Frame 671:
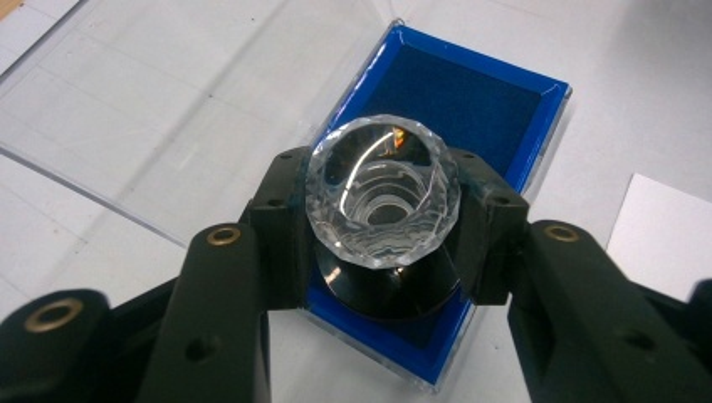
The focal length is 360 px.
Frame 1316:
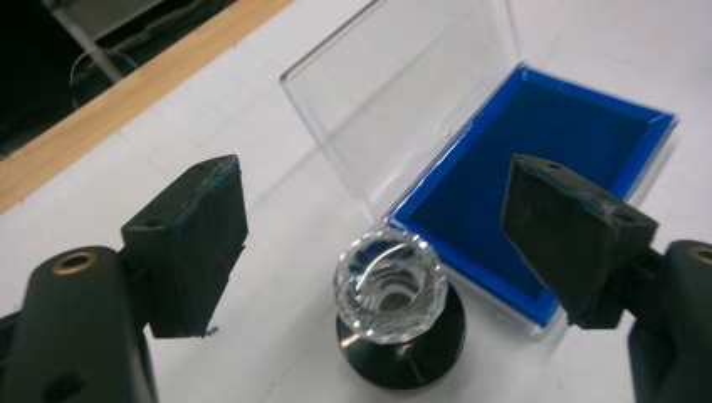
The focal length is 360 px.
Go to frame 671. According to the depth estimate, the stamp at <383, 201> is 10.3 cm from the camera.
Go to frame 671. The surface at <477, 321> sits 13.7 cm from the camera.
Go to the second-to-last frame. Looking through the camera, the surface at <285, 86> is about 18.5 cm away.
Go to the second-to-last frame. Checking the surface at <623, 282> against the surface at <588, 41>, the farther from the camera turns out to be the surface at <588, 41>.
